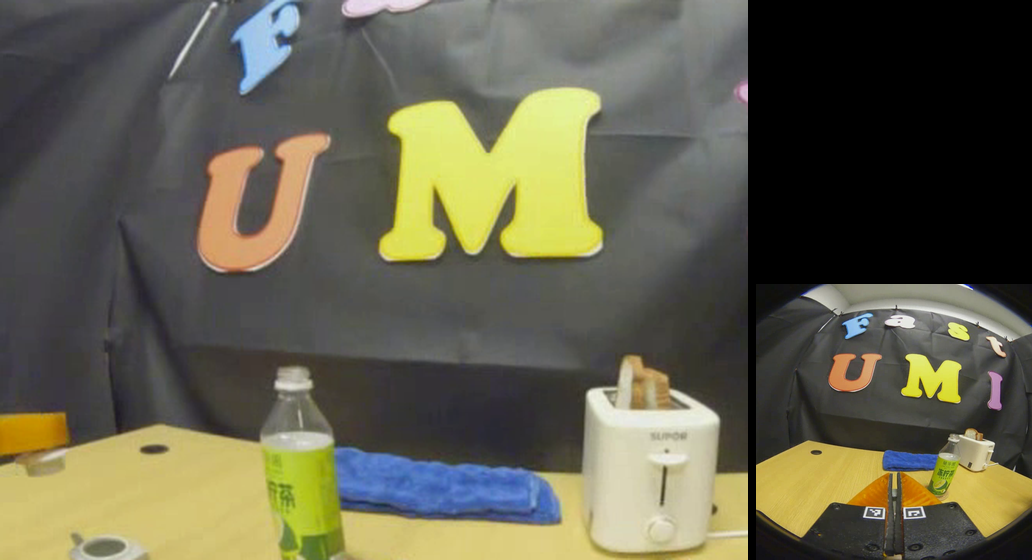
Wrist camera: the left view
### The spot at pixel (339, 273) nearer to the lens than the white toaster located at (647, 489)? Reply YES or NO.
NO

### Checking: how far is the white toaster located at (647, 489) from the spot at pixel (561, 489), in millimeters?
247 millimeters

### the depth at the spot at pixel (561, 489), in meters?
0.59 meters

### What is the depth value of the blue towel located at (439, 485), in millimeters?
589 millimeters

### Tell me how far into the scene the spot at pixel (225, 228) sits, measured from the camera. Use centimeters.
111 centimeters

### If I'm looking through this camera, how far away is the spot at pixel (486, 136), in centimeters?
79 centimeters

